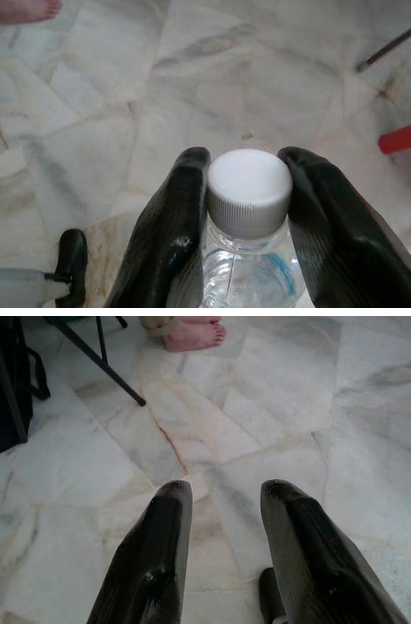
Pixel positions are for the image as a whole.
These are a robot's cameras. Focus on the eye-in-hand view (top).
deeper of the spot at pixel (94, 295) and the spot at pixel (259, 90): The spot at pixel (259, 90)
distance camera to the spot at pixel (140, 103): 84.0 centimeters
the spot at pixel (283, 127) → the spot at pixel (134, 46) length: 57.6 centimeters
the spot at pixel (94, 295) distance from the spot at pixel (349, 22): 118.3 centimeters
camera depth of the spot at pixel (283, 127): 83.2 centimeters
